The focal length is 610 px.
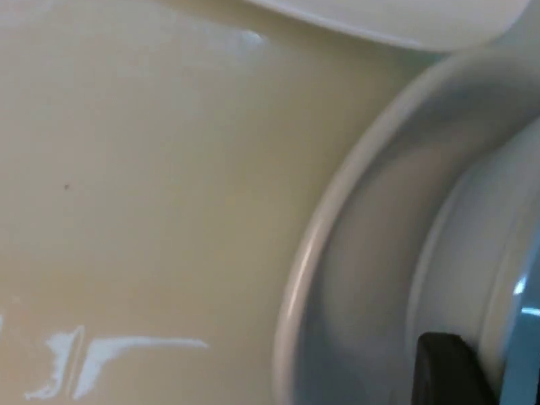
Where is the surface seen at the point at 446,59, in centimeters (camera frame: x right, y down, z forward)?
(5.2, -4.2, 18.0)

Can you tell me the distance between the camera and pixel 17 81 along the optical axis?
0.126 metres

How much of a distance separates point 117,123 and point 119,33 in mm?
19

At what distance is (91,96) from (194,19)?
29mm

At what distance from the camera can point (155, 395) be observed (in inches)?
6.39

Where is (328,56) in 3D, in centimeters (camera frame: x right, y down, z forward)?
(1.5, -3.9, 16.2)

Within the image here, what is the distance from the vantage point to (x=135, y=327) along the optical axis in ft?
0.505

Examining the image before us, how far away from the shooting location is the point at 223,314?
16.7cm

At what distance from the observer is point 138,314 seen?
0.153 meters

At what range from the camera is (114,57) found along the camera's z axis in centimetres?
13.4

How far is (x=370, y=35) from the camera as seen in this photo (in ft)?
0.533

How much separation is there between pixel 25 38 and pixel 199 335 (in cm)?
8.5

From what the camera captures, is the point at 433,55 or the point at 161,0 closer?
the point at 161,0

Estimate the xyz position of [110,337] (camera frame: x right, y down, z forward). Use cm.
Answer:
(-3.9, 3.3, 15.1)

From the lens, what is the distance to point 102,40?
5.19 inches

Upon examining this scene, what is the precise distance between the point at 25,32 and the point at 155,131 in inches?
1.33

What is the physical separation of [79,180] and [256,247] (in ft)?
0.170

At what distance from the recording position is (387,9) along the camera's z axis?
16.3cm

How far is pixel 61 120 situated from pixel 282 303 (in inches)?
3.11
